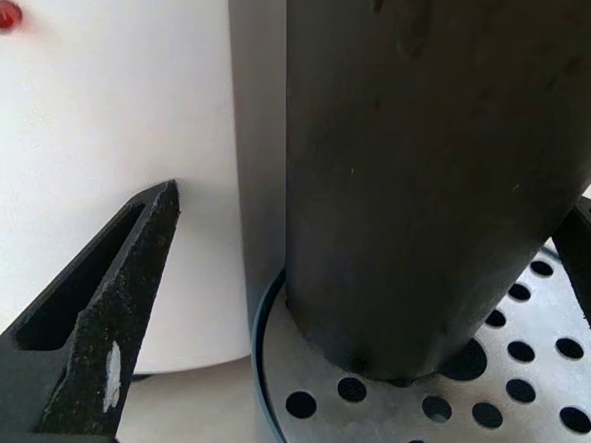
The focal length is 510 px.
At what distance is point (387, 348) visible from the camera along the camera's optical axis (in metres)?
0.126

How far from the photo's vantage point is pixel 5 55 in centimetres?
9.9

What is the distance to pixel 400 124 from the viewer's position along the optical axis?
0.246 feet

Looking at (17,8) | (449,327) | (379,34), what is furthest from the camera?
(449,327)

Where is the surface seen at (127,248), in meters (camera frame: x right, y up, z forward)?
(-0.034, -0.006, 0.106)

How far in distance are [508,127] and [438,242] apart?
1.12 inches

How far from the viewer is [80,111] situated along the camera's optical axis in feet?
0.351

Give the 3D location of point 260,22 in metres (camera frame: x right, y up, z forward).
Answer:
(-0.007, 0.041, 0.105)

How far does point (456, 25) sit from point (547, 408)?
0.373ft

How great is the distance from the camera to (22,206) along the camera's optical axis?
128 millimetres

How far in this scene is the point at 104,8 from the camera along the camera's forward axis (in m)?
0.094

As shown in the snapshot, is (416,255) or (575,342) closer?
(416,255)

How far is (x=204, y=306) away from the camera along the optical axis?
0.155 m

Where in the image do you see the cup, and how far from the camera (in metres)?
(441,143), 0.074 metres

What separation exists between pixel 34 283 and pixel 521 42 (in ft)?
0.467

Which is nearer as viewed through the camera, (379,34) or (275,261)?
(379,34)

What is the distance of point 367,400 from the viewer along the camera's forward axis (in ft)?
0.433

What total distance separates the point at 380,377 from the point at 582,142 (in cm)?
8.4
